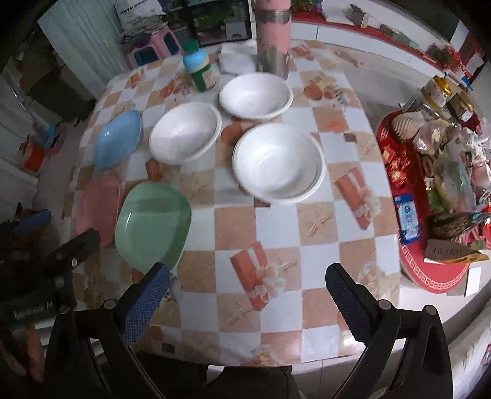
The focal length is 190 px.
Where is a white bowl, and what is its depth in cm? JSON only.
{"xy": [278, 162], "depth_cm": 30.0}
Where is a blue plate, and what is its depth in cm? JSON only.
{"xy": [118, 140], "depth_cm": 34.7}
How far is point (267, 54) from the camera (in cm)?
27.7
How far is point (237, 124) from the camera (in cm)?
32.6
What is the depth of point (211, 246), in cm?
27.8
